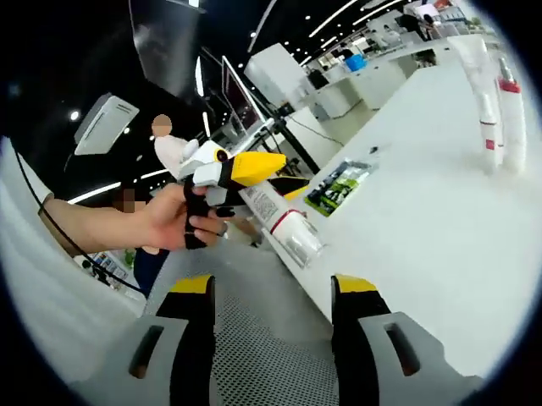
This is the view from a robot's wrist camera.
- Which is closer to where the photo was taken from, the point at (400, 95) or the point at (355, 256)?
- I'd say the point at (355, 256).
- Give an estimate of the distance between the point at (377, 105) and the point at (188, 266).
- Straight line: 3211 mm.
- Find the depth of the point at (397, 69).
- About 1554 mm.
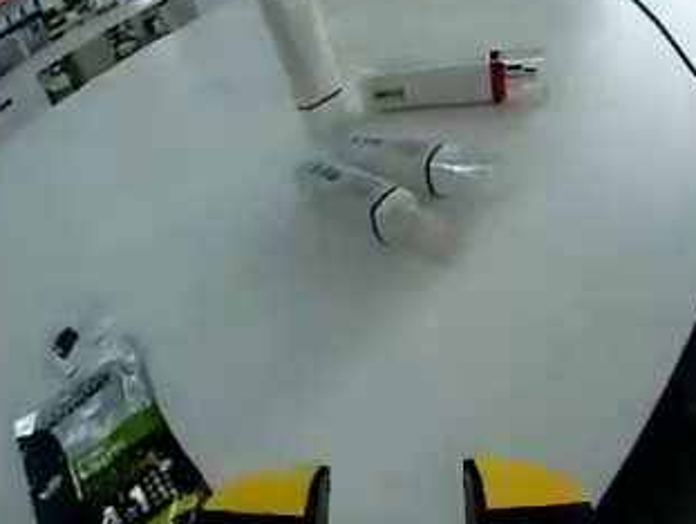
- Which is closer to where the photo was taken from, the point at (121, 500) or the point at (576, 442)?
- I'd say the point at (576, 442).
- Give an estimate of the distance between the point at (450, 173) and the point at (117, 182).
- Straight line: 364 mm.
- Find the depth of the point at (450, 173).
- About 285 mm.
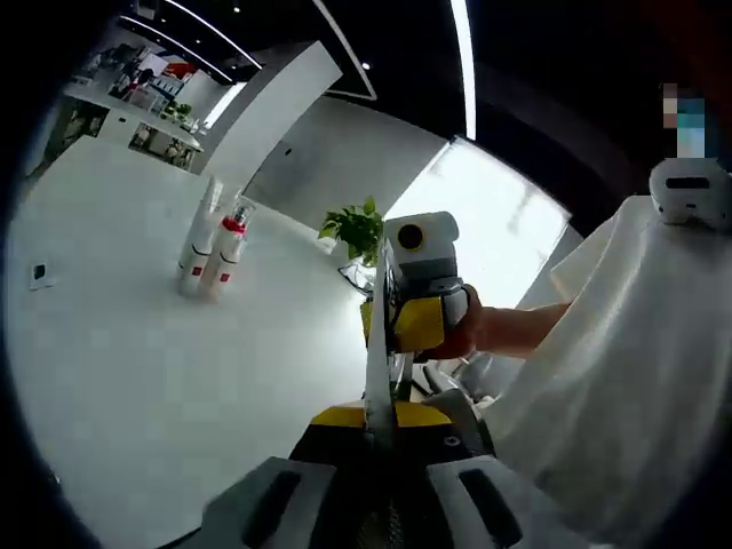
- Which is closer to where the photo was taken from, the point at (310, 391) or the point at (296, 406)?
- I'd say the point at (296, 406).
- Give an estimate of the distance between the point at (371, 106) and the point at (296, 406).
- Straight line: 3912 mm.
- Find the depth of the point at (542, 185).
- About 2388 mm.
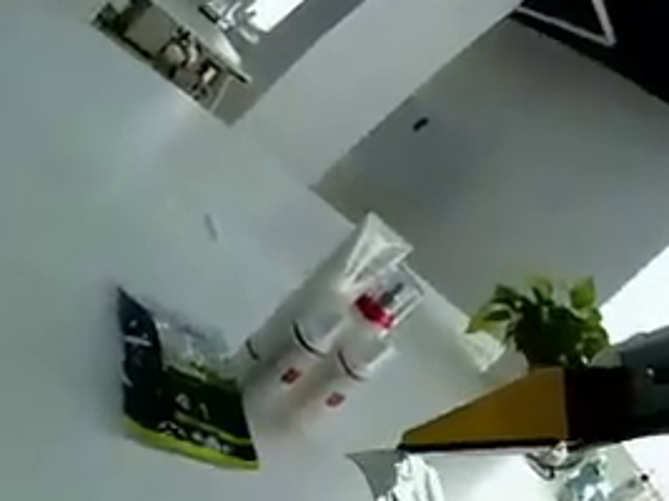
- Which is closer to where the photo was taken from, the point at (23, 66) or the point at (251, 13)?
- I'd say the point at (23, 66).
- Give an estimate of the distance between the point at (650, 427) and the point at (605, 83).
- Straight line: 3750 mm.
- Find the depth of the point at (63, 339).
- About 319 mm.
